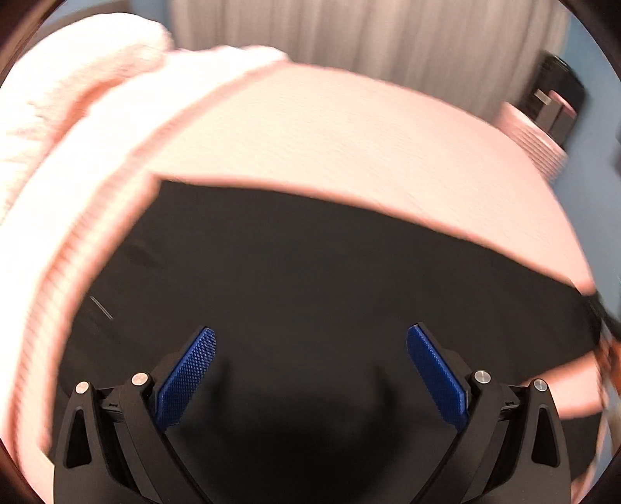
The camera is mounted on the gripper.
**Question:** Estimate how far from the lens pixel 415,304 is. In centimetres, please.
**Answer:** It's 21.9 centimetres away.

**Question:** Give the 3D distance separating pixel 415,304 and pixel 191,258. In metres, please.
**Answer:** I get 0.225 metres.

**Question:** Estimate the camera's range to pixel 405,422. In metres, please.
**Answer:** Pixel 405,422 sits about 0.155 metres away.

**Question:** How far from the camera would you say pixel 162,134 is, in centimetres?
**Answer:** Estimated at 33.0 centimetres.

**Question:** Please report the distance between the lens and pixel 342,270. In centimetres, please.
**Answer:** Close to 23.2 centimetres.

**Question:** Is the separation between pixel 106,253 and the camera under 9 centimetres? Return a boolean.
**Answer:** false

